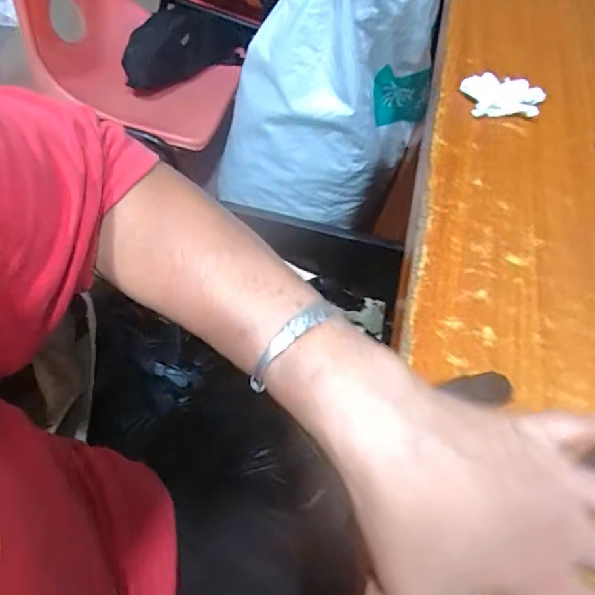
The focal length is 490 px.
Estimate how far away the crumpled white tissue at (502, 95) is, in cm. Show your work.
Edges: (460, 93), (545, 94)
Actual span: about 8.1 cm
Span in pixels = sqrt((545 - 460)^2 + (94 - 93)^2) = 85 px
Distance = focal length * actual span / span in pixels = 490 * 8.1 / 85 = 46.7 cm
